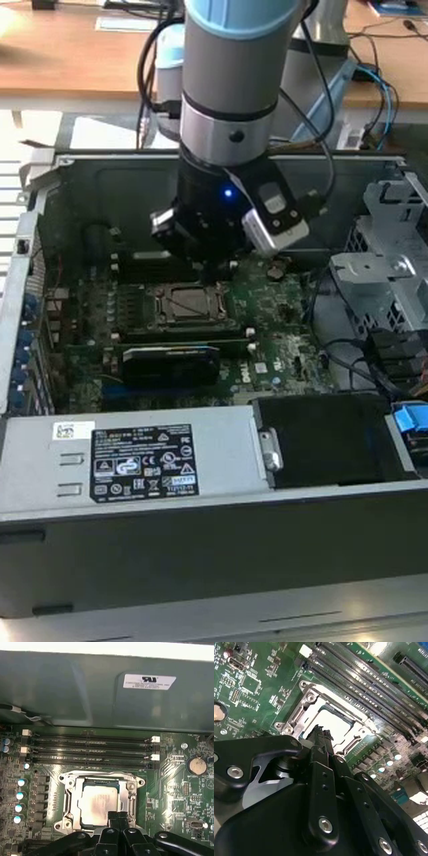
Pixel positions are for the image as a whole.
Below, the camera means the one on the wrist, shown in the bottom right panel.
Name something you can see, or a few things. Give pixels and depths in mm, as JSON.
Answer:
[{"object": "cover", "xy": [298, 718], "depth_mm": 190}, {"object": "cpu", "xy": [337, 721], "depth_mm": 190}]

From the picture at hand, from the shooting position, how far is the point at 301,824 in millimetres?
66

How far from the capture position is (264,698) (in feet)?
0.598

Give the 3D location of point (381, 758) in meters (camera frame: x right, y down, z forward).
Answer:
(0.076, 0.013, 0.231)

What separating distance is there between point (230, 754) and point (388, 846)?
2.89 inches

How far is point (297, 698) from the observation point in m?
0.183

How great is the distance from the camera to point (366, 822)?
7.3 cm

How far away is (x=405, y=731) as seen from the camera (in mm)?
203

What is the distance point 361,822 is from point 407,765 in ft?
0.623

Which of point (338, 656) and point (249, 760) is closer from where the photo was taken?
point (249, 760)

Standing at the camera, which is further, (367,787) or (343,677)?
(343,677)

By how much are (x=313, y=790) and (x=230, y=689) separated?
0.157 metres

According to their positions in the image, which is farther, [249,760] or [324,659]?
[324,659]

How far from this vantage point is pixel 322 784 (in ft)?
0.278

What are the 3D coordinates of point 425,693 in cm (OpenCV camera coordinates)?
(10.2, -5.4, 18.1)

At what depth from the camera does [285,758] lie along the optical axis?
105 mm

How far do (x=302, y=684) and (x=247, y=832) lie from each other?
5.91 inches

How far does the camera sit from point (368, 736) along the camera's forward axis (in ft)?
0.691
